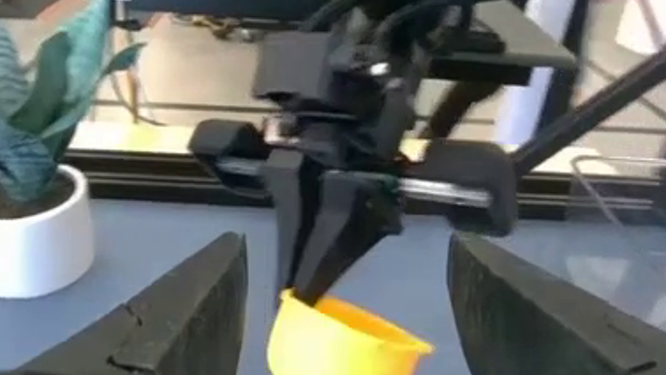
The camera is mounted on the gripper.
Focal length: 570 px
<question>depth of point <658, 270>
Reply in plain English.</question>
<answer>54.5 centimetres from the camera.</answer>
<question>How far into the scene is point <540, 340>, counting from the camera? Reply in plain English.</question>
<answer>It's about 7.6 centimetres away.</answer>
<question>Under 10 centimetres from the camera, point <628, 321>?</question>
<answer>Yes</answer>
